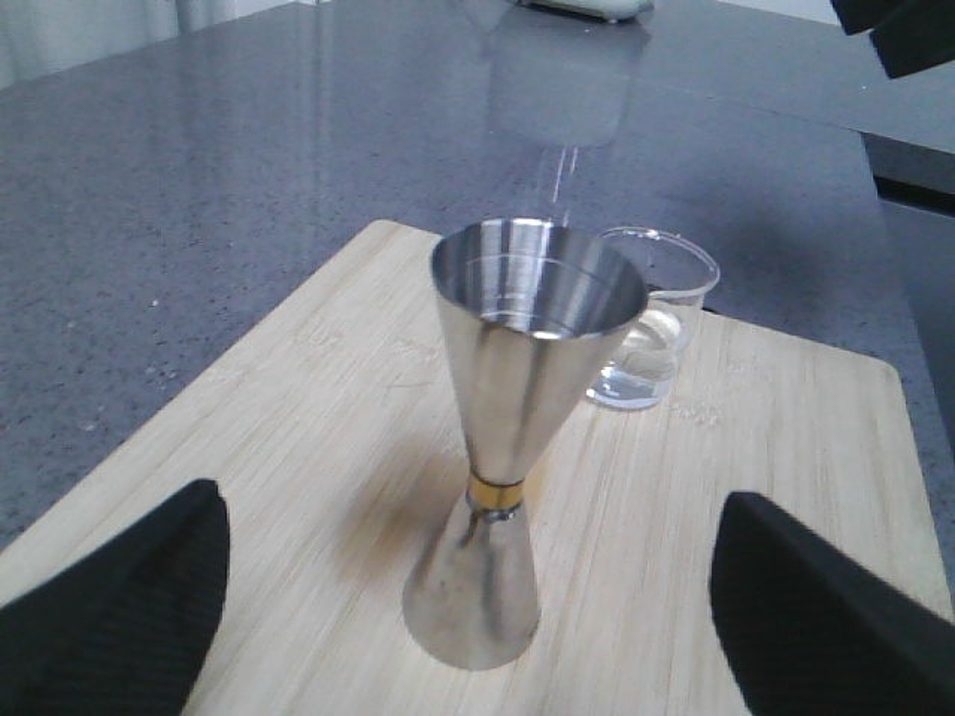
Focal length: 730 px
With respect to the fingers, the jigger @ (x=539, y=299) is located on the right.
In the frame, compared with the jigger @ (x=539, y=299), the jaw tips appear lower.
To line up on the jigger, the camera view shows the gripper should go up.
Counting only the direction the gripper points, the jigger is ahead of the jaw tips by 7 cm.
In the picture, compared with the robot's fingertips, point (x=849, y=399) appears higher.
